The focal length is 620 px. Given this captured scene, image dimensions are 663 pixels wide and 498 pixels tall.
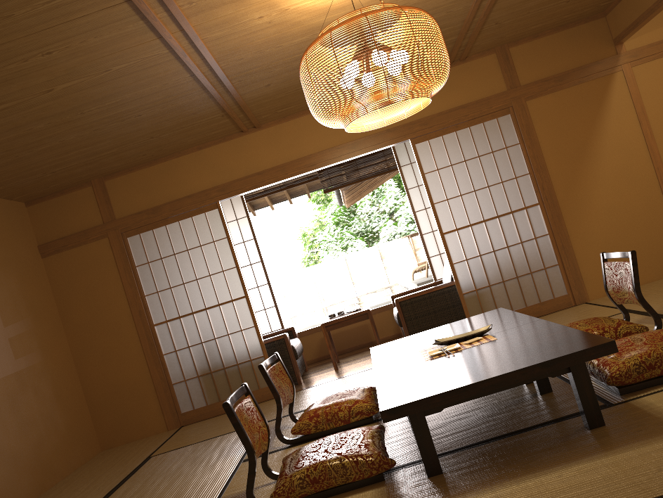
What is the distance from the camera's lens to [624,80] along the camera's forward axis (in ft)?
19.0

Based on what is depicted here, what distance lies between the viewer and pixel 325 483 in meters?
2.75

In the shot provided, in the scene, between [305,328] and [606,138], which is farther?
[305,328]

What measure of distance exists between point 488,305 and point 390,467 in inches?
248

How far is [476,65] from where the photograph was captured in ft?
19.2

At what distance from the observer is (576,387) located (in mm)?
2621

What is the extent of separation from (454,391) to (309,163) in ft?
12.1

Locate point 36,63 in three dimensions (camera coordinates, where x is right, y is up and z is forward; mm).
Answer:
(-1575, 988, 3346)

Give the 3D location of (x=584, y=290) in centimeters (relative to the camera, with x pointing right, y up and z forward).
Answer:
(233, -39, 574)

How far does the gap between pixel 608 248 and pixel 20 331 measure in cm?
525

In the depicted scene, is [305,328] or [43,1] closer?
[43,1]

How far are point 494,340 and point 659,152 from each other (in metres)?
3.52

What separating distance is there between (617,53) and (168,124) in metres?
4.09

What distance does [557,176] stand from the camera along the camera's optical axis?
5795mm

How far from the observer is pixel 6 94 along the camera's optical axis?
11.8 ft

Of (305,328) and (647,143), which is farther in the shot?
(305,328)

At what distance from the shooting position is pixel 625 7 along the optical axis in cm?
544

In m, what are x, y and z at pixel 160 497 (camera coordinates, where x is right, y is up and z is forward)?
(-1.01, -1.47, 3.63)

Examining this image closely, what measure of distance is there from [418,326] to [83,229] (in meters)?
3.39

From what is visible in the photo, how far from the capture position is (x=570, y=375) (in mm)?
2649

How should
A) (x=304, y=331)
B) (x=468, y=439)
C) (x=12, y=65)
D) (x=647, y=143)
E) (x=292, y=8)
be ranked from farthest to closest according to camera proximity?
(x=304, y=331)
(x=647, y=143)
(x=292, y=8)
(x=12, y=65)
(x=468, y=439)

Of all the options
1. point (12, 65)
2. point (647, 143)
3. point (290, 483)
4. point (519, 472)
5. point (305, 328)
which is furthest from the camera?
point (305, 328)

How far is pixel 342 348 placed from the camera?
24.6 feet
